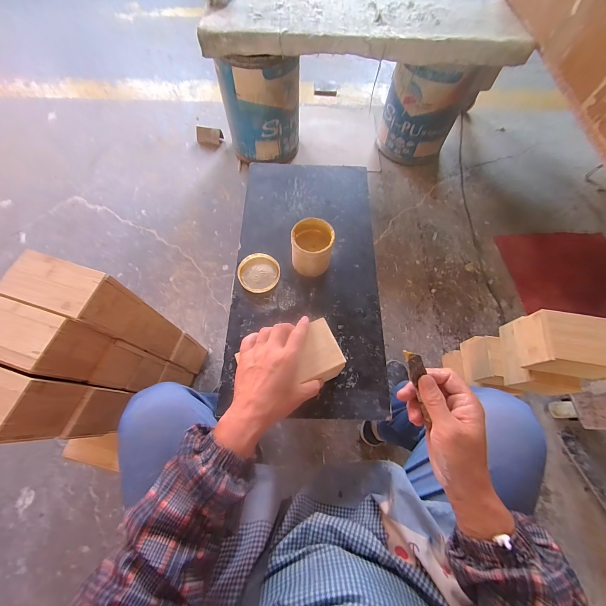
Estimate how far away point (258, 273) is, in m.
0.561
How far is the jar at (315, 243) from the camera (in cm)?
54.5
